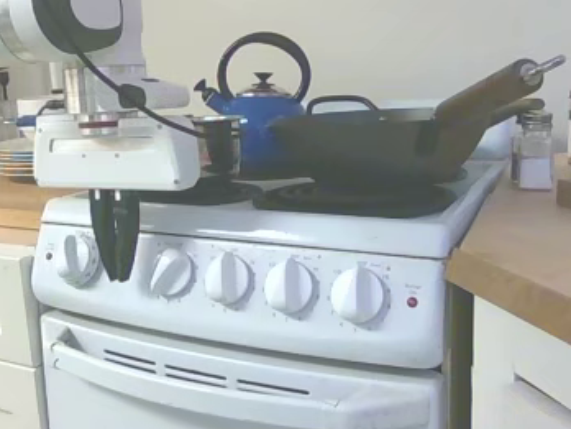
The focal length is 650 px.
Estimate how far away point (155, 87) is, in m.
0.628
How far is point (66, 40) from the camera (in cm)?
55.9
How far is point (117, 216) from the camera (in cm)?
67.4
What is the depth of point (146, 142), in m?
0.641
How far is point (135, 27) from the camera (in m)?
0.656
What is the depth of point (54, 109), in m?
0.712
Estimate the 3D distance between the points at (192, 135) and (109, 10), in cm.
14.4
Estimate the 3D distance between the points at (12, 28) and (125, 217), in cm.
22.2
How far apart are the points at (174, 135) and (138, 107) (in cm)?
4.4
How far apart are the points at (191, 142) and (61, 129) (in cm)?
15.1
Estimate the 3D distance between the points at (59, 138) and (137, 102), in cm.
12.6
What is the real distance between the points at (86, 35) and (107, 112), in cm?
9.2
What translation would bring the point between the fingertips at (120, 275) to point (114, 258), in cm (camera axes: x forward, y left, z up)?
-1.2, 0.4, 2.0
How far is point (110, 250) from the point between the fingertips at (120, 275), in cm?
3.1
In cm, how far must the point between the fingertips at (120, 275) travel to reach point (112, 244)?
3.6
